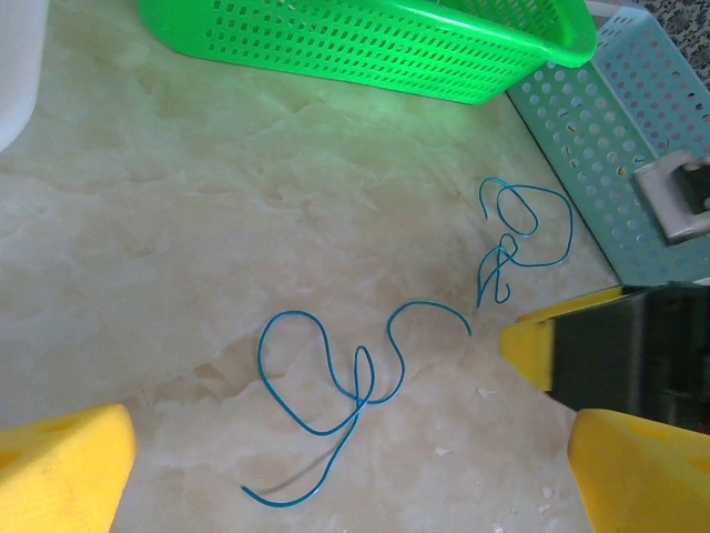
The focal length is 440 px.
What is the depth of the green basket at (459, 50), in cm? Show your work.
Real size ≈ 30.5 cm
Edges: (179, 51), (594, 51)
Apparent size = 594 − 179 = 415 px
Depth = focal length × real size / apparent size = 440 × 30.5 / 415 = 32.3 cm
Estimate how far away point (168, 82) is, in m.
0.273
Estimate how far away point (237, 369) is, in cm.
22.3
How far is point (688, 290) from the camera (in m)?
0.173
